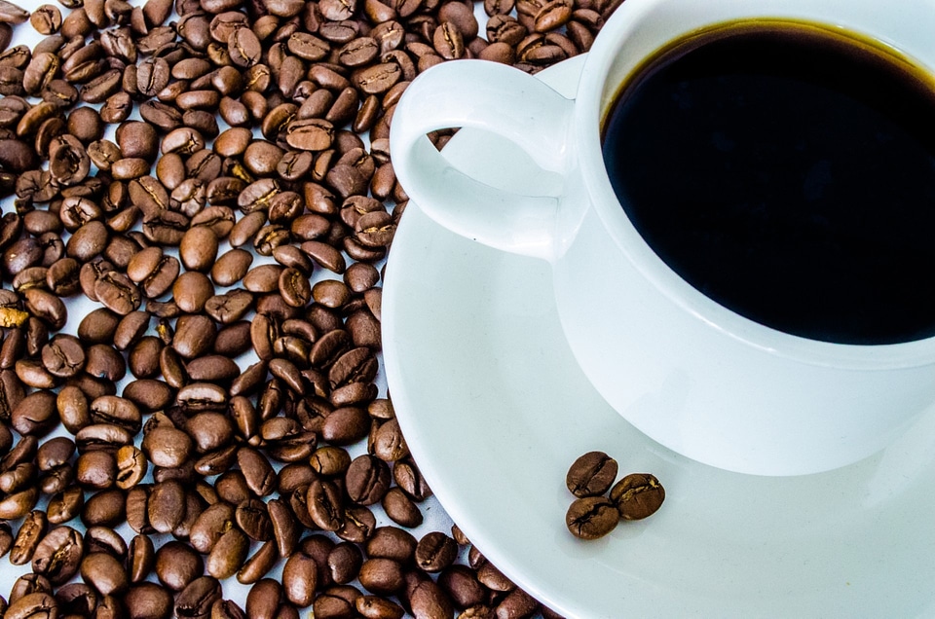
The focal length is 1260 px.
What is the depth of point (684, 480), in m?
0.249
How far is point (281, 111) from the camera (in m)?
0.348
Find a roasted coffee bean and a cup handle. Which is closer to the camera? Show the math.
Roasted coffee bean: pixel (58, 555), depth ~ 29.0 cm
Cup handle: pixel (499, 117), depth ~ 21.7 cm
Comparison: 21.7 < 29.0
Closer to the camera: cup handle
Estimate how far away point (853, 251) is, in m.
0.220
